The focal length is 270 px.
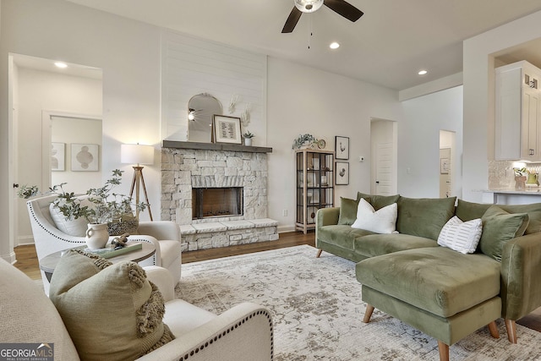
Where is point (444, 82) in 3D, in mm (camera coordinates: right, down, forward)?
(3623, -2045, 5641)

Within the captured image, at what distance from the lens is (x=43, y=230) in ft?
6.79

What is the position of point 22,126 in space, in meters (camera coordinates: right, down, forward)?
(-3.74, -0.82, 4.08)

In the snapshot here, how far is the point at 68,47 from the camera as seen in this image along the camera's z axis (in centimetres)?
341

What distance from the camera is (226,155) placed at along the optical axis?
14.6 ft

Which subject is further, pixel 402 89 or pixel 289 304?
pixel 402 89

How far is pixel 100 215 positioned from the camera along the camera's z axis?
6.35 feet

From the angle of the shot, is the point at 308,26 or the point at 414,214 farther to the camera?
the point at 308,26

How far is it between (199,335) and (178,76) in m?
4.01

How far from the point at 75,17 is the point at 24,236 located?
3.26m

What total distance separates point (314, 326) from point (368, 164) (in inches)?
193

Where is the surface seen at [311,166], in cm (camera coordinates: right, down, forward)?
(78, -27, 517)

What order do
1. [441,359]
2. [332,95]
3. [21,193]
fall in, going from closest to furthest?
[441,359] → [21,193] → [332,95]

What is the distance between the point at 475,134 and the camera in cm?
396

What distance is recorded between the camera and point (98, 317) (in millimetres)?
686

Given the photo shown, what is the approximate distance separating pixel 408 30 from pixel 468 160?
209 centimetres

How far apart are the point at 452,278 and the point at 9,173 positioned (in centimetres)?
456

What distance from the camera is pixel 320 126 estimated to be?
17.9 ft

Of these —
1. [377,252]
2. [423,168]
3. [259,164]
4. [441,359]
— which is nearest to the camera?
[441,359]

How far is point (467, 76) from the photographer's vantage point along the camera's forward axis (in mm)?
4020

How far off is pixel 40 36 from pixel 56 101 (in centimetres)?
129

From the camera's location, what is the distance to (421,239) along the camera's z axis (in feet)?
8.55

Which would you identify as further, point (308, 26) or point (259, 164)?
point (259, 164)
